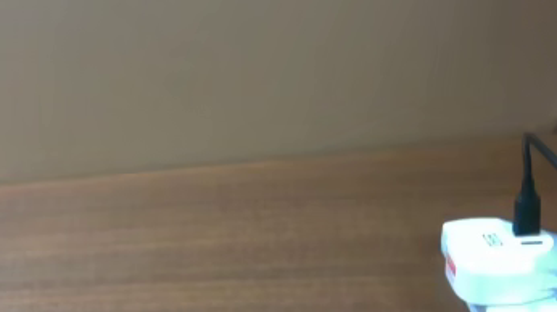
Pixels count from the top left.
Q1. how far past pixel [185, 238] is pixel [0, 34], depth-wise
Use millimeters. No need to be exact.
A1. About 84mm

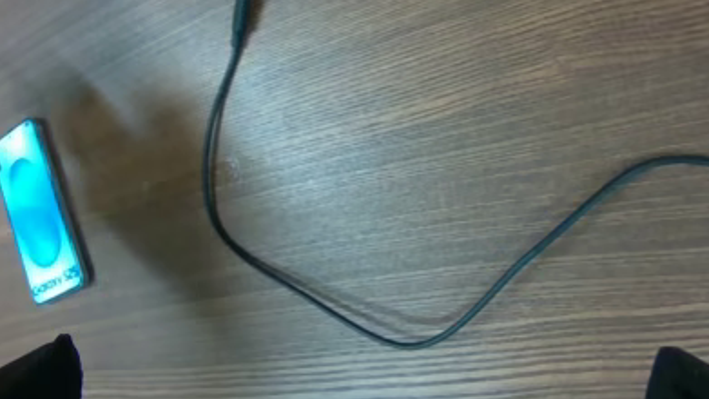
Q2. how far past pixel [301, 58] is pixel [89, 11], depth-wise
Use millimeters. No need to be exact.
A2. About 81mm

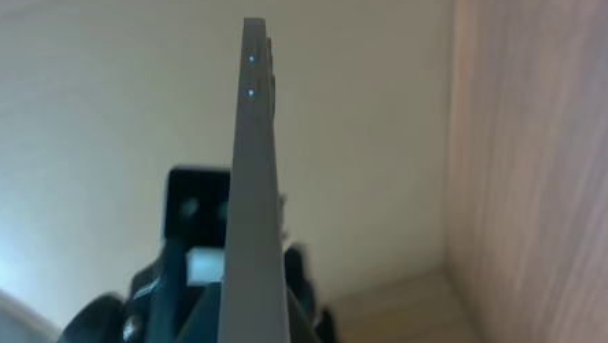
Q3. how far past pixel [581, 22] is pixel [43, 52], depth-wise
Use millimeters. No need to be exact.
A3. About 73mm

